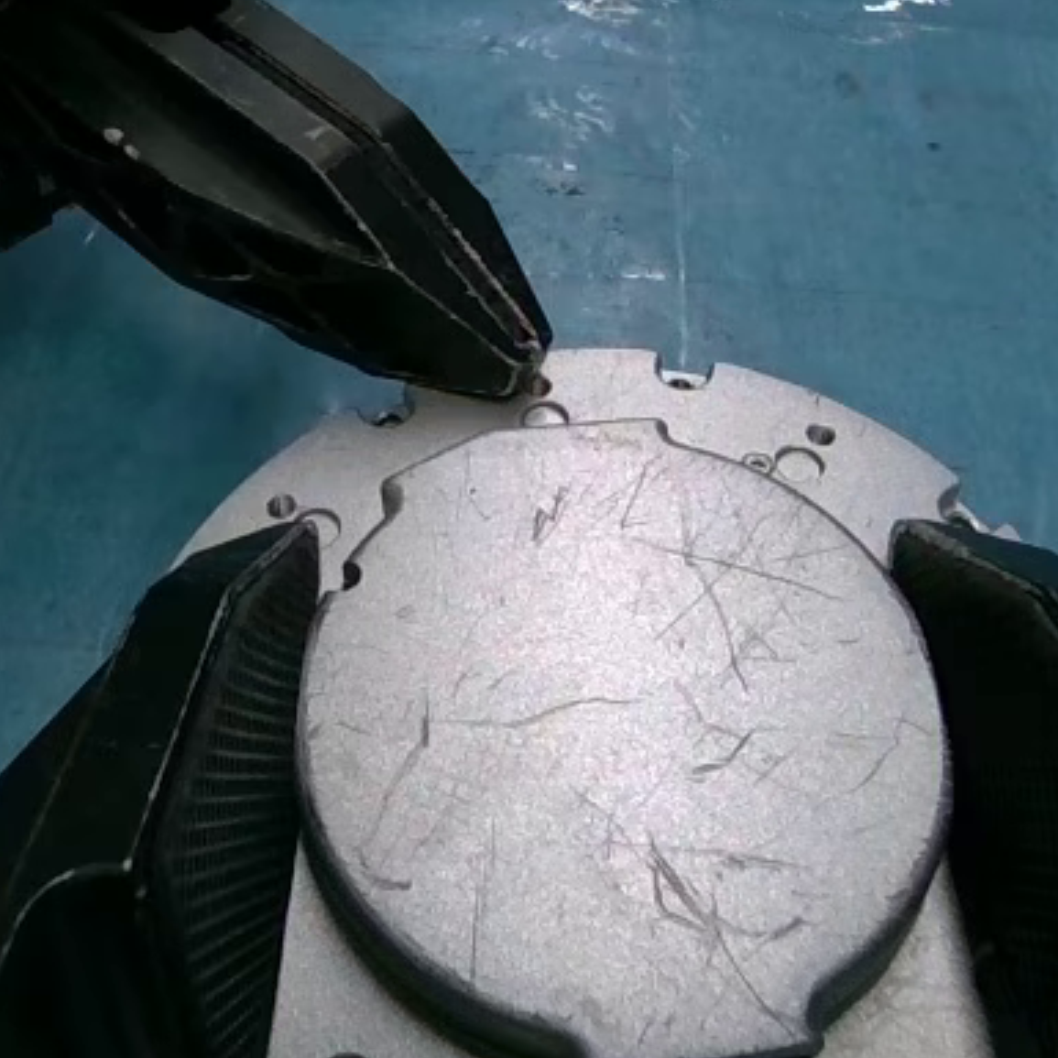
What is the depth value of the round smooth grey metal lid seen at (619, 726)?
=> 0.08 m.
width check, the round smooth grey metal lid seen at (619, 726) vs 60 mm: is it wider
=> No.
